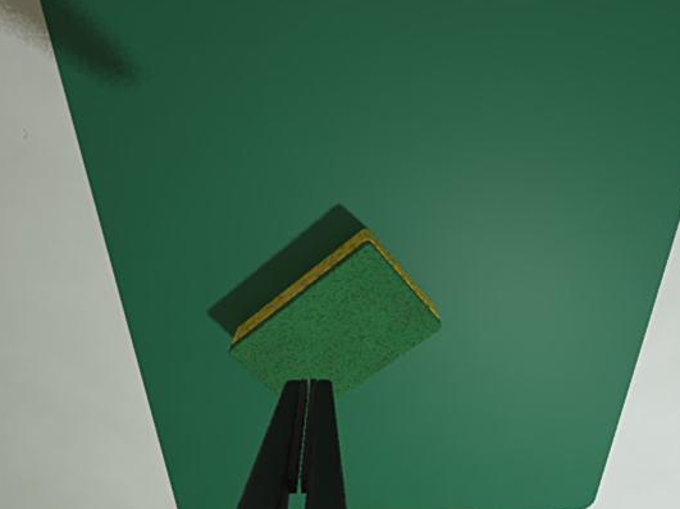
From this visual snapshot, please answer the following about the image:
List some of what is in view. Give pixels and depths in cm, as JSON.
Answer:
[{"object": "sponge", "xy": [337, 321], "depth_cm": 22.8}]

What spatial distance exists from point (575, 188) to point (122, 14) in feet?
0.794

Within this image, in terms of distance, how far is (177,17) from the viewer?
195 millimetres

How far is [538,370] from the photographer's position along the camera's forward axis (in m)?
0.272

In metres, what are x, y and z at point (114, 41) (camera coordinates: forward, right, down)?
(0.199, -0.105, -0.099)

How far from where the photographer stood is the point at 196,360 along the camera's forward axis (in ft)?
0.878

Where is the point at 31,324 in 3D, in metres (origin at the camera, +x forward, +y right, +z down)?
(0.258, -0.188, 0.043)

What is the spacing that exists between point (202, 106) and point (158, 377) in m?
0.173

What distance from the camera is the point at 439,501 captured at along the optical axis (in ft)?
1.048

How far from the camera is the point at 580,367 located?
0.271 metres

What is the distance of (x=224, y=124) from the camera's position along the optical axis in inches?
8.38

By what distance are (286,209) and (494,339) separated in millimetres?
154

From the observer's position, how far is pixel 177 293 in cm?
24.9

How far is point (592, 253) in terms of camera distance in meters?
0.240
